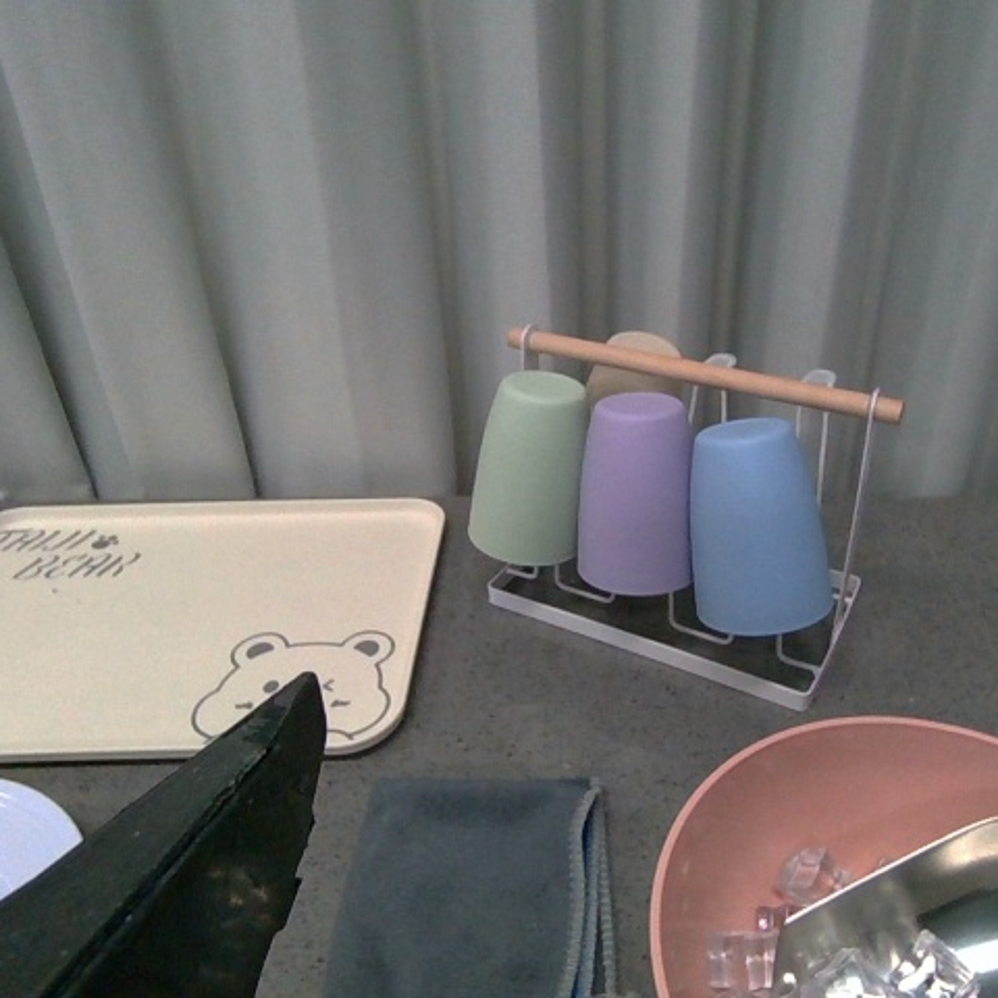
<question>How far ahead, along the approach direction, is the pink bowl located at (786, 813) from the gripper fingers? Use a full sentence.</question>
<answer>Depth-wise, along the approach, the pink bowl located at (786, 813) lies in front of the fingers by 6.2 inches.</answer>
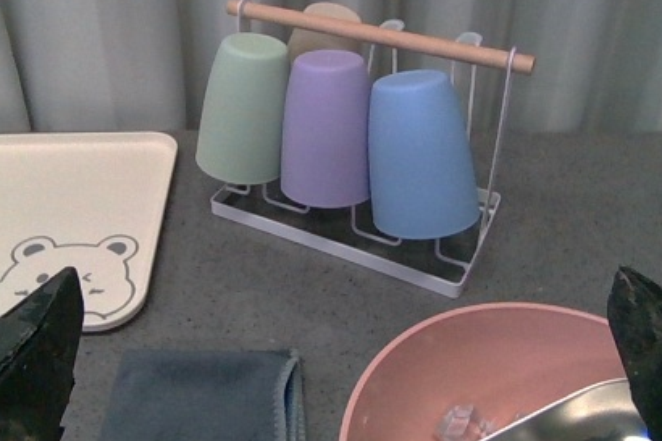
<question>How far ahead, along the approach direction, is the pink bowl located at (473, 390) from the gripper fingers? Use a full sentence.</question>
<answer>Depth-wise, along the approach, the pink bowl located at (473, 390) lies in front of the fingers by 6.3 inches.</answer>
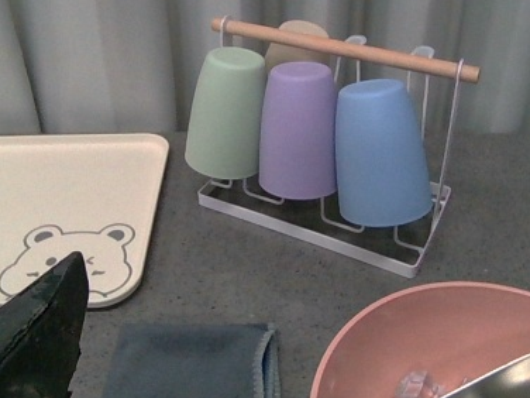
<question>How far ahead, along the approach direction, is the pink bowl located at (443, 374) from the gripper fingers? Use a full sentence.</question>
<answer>Depth-wise, along the approach, the pink bowl located at (443, 374) lies in front of the fingers by 6.1 inches.</answer>
